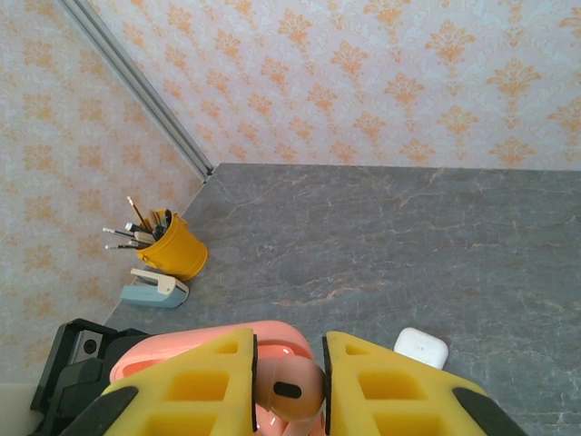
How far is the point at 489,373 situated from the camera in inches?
15.60

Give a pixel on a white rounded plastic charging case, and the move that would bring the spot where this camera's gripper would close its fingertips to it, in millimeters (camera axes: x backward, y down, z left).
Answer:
(420,347), offset (-331, 124, -152)

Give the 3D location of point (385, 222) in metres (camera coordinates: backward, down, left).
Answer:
(-0.591, 0.012, -0.152)

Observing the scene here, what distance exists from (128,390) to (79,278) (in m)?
0.808

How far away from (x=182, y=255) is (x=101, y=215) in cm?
24.8

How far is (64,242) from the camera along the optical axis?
71.3 centimetres

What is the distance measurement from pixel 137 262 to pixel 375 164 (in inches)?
23.42

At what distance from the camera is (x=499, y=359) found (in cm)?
40.2

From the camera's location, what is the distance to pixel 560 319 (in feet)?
1.320

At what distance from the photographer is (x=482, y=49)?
1.451 ft

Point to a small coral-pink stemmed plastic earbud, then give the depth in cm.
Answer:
(286,391), 8.5 cm

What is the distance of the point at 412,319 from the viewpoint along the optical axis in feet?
1.545

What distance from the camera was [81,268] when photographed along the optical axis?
0.744 metres

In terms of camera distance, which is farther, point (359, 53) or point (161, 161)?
point (161, 161)

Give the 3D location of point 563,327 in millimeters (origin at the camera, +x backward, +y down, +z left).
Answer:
(-396, 127, -303)

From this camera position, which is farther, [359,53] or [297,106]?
[297,106]

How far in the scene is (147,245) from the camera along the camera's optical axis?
64.8 cm

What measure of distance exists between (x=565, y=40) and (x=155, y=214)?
2.186 ft

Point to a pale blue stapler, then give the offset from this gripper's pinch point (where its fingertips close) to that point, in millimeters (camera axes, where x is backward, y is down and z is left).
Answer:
(154, 289), offset (-571, 104, 262)

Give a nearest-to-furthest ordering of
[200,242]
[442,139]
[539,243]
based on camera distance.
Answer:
[539,243] < [442,139] < [200,242]
